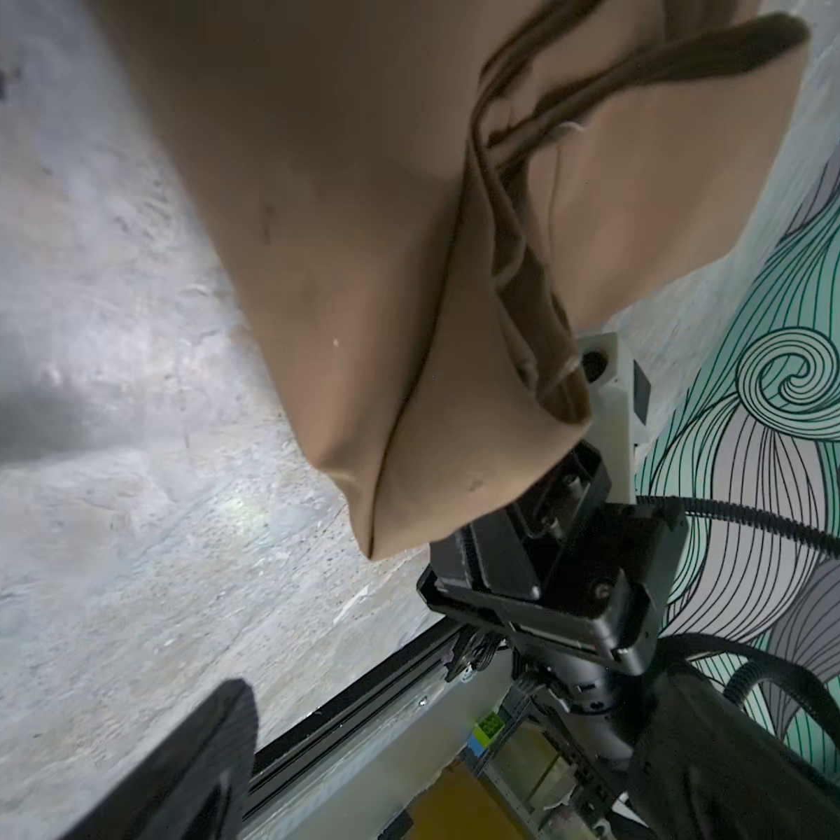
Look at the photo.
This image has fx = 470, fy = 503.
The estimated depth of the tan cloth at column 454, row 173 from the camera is 10.7cm.
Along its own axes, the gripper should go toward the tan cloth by 0.1cm to the left and 8.7cm up.
